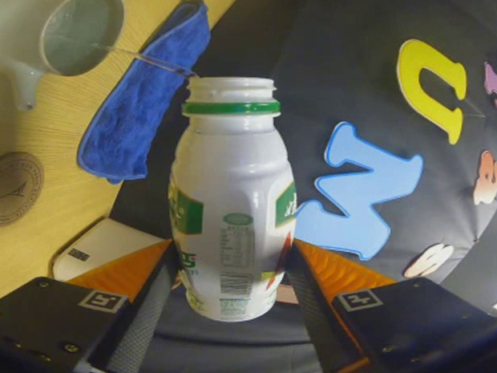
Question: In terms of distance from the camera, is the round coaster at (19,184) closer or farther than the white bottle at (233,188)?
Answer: farther

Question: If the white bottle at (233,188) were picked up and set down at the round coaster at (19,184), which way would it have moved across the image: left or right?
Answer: left

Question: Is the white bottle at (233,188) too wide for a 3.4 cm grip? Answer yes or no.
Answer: yes

